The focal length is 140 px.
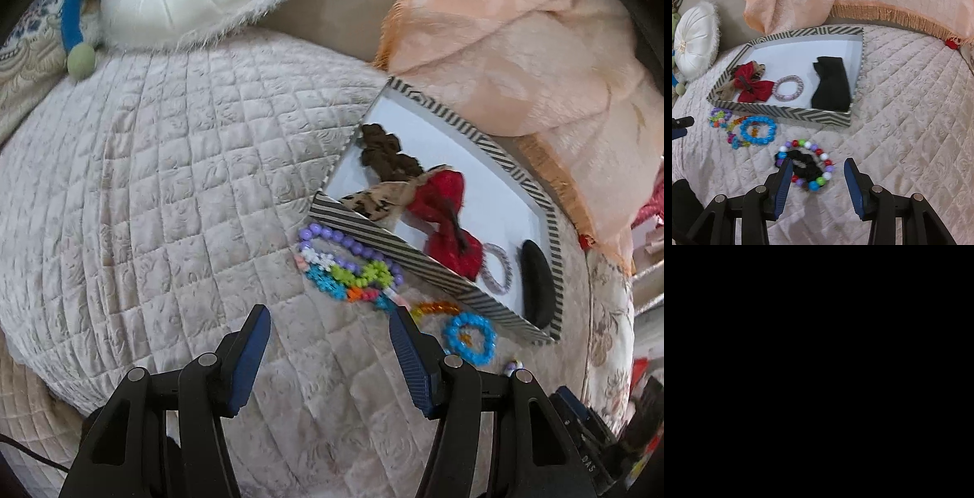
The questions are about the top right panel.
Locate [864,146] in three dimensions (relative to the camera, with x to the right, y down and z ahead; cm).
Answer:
(5.2, 3.0, 17.2)

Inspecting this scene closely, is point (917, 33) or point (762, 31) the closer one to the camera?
point (917, 33)

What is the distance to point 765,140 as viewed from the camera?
0.640 feet

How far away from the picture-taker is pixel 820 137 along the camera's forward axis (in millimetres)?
190

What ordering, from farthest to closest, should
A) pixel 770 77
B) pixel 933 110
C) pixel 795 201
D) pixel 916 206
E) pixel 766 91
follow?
pixel 770 77 → pixel 766 91 → pixel 933 110 → pixel 795 201 → pixel 916 206

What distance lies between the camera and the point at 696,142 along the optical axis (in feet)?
0.781

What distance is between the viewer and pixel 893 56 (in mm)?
240

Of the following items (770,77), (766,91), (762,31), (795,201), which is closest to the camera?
(795,201)

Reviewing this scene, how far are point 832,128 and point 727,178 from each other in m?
0.189

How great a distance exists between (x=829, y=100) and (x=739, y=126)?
0.169 metres

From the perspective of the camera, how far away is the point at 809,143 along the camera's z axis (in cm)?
18.1

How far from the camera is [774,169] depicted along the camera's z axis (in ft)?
0.580

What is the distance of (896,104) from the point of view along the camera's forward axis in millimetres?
192

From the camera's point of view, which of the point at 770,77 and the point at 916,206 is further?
the point at 770,77

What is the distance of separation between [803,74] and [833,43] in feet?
0.377

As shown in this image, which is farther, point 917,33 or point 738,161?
point 917,33

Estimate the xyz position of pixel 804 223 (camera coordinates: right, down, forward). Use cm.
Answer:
(-2.1, 12.0, 13.7)

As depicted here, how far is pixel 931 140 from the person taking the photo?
0.154m

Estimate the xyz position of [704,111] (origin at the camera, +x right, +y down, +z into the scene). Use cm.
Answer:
(-32.7, -3.4, 29.3)

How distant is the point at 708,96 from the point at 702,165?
0.534ft

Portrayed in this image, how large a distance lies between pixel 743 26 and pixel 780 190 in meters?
0.640

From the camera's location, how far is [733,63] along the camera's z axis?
0.309m

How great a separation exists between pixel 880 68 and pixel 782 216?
0.279 meters
